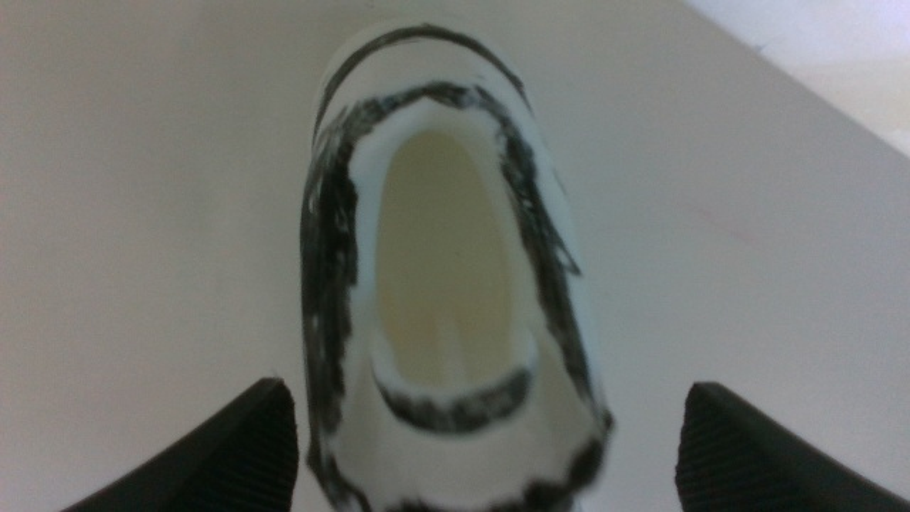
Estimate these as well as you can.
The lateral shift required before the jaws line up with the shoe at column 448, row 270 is 0.7 cm left.
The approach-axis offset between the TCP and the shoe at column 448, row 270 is 4.6 cm.
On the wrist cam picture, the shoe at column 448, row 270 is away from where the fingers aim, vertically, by 1.4 cm up.
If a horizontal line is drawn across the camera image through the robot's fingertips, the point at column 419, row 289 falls above it.
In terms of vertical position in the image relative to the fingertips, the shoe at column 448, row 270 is further up.
